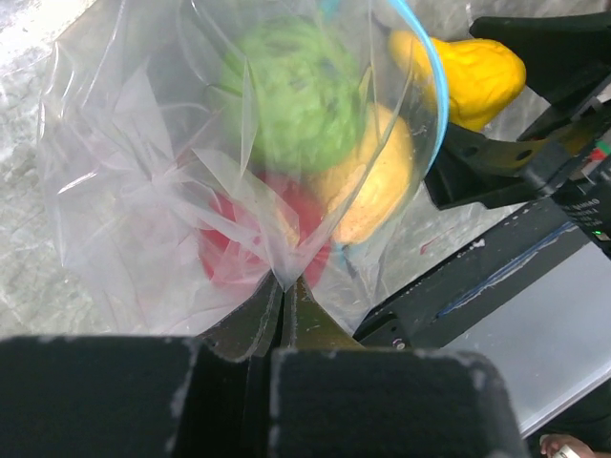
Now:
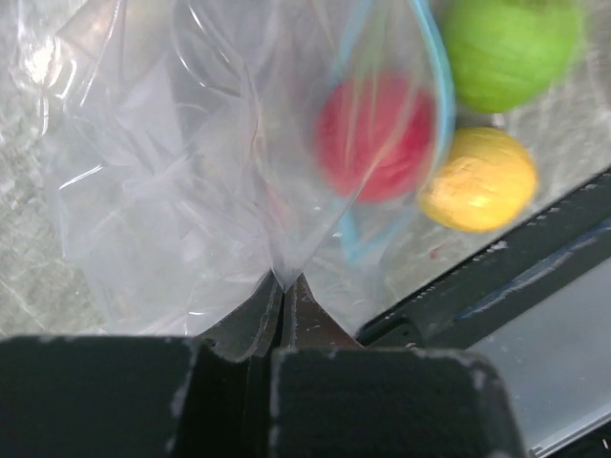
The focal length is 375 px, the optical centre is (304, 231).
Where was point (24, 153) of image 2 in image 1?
[28, 118]
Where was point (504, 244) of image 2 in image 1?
[483, 242]
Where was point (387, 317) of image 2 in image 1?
[376, 313]
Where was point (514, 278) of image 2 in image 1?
[489, 275]
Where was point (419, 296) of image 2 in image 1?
[407, 291]
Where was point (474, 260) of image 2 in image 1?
[457, 256]
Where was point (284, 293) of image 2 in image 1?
on the gripper
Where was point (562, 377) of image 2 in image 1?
[522, 374]
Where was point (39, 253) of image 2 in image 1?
[29, 233]
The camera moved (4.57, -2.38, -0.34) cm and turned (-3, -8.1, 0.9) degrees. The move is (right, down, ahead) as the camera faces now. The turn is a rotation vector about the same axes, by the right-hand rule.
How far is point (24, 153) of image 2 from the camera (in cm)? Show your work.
Same point in image 1: (28, 118)
Lens distortion: small
Corrected for the turn = (28, 118) rotated by (3, 8.1, -0.9) degrees = (97, 111)
Parallax in x = 97 - 24 = 73 px
Pixels from centre = 97 - 304 = -207 px
Depth = (focal length * move right - pixels from centre * move ahead) / parallax = (375 * 4.57 - (-207) * (-0.34)) / 73 = (1713.75 - 70.38) / 73 = 1643.37 / 73 = 22.5 cm
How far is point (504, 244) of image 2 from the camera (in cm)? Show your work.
Same point in image 1: (483, 242)
Lens distortion: small
Corrected for the turn = (483, 242) rotated by (3, 8.1, -0.9) degrees = (553, 219)
Parallax in x = 553 - 504 = 49 px
Pixels from centre = 553 - 304 = 249 px
Depth = (focal length * move right - pixels from centre * move ahead) / parallax = (375 * 4.57 - 249 * (-0.34)) / 49 = (1713.75 - (-84.66)) / 49 = 1798.41 / 49 = 36.7 cm
